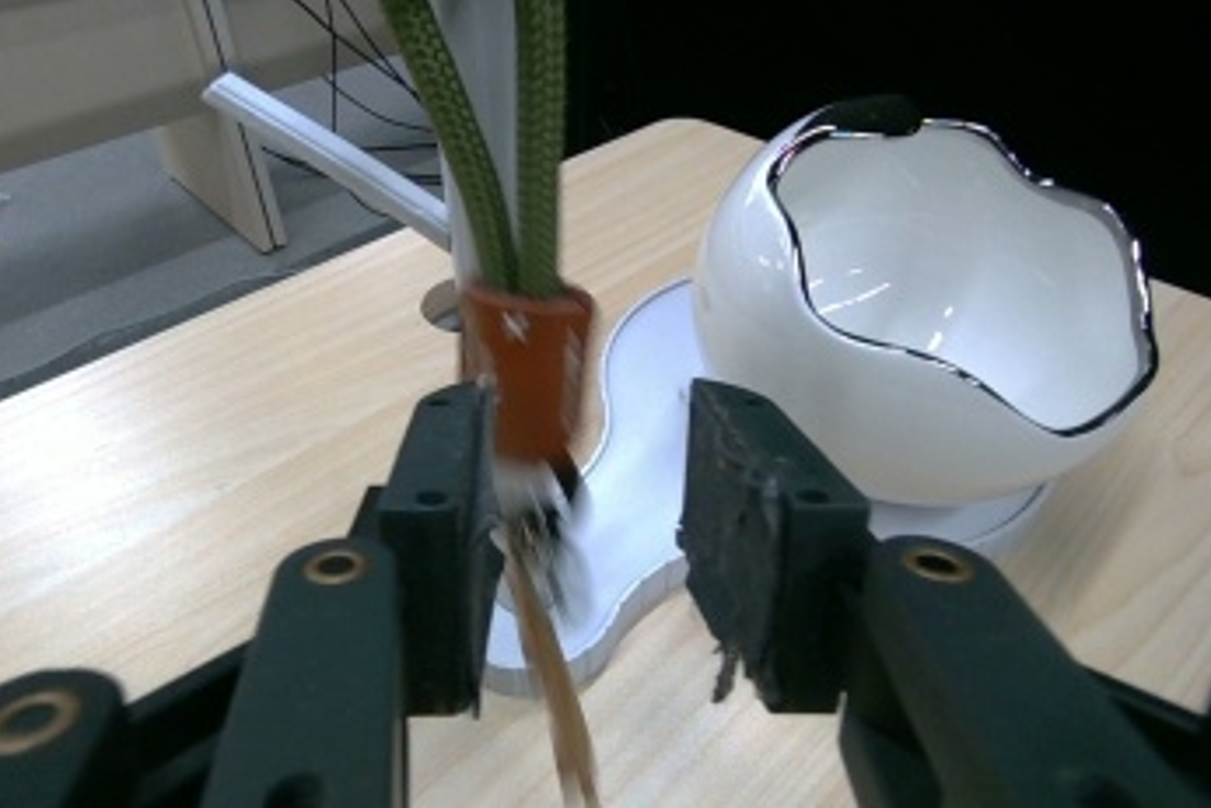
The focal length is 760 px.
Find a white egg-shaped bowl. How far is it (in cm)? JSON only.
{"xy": [922, 295], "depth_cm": 28.5}
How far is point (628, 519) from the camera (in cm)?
25.5
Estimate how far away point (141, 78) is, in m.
1.29
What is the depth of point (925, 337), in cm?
28.5
